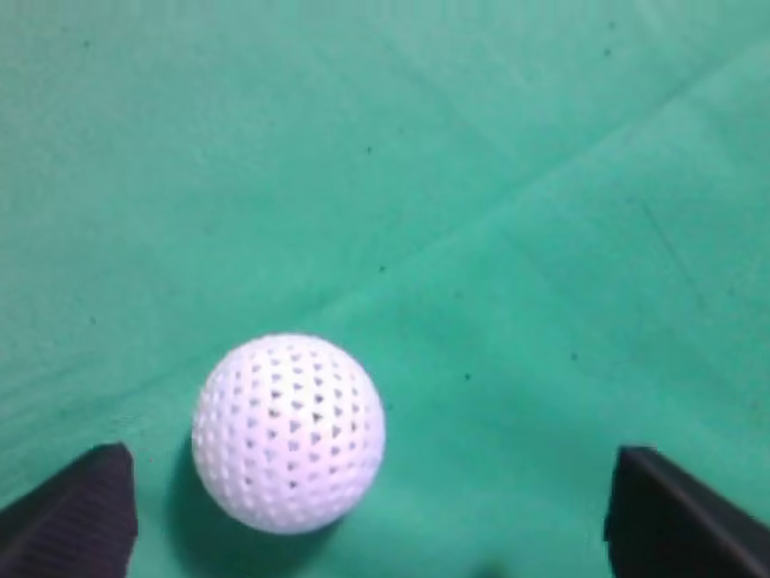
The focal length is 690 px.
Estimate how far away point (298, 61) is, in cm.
16.8
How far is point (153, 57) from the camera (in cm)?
16.6
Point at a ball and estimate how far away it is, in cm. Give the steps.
Pixel: (289, 433)
Endpoints: (192, 433), (385, 433)
Apparent size = 385 - 192 = 193 px
Physical size ≈ 3.8 cm
Distance = focal length · physical size / apparent size = 690 · 3.8 / 193 = 13.6 cm
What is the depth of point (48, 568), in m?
0.091
